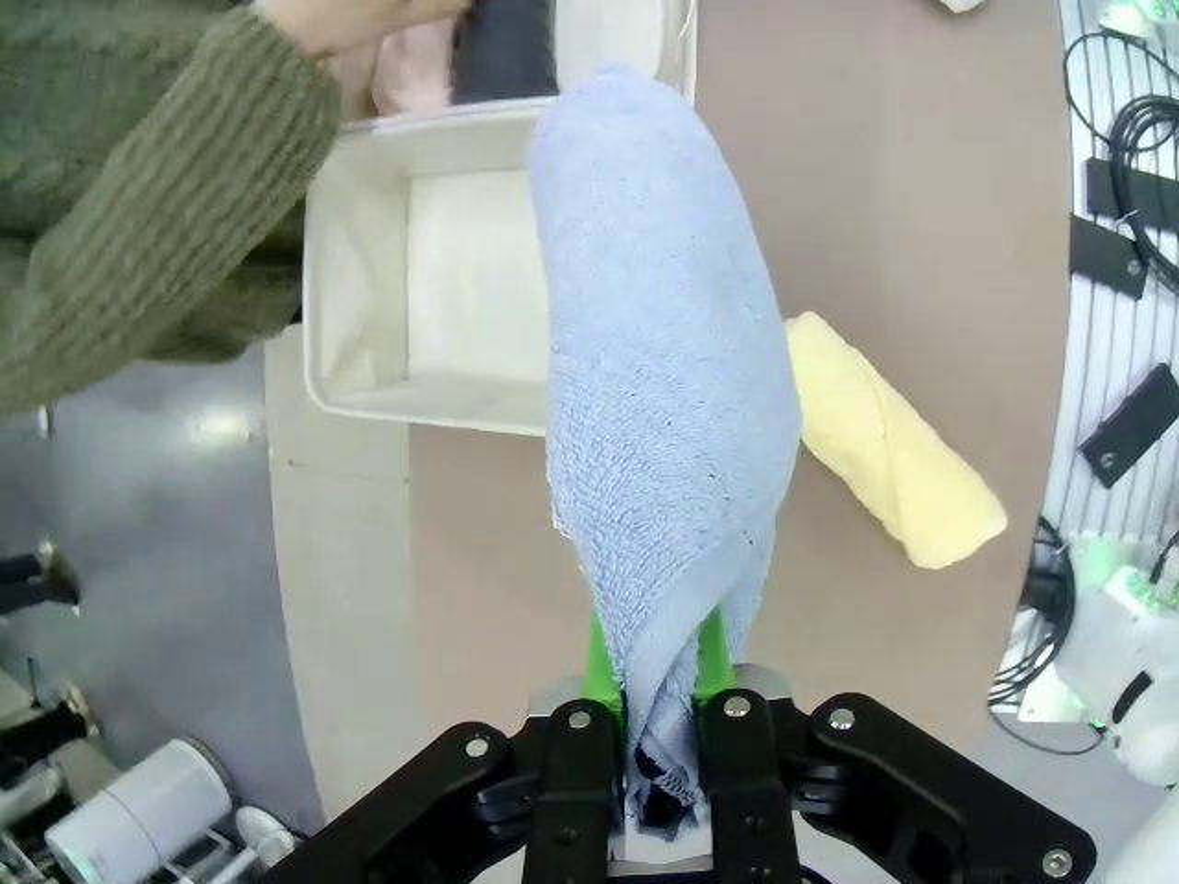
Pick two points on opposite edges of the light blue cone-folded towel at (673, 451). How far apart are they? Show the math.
Actual size ≈ 5.8 cm
Endpoints: (545, 459), (797, 444)
Size in pixels = √((797 - 545)² + (459 - 444)²) = 252 px
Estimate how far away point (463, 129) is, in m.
0.444
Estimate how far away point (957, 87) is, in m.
0.438
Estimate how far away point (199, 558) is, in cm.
209.6
